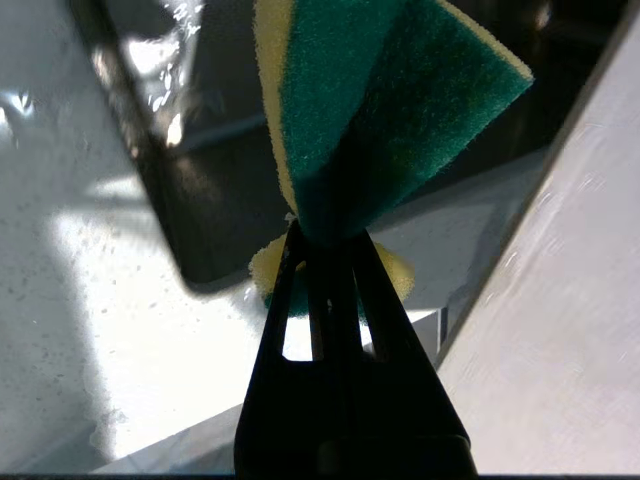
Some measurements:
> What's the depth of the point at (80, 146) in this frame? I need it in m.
Its depth is about 0.193 meters.
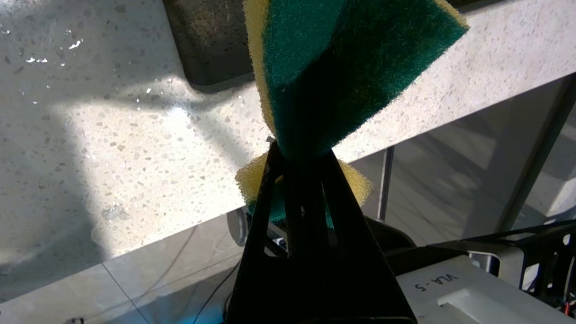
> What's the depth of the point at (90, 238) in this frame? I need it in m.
Its depth is about 0.225 meters.
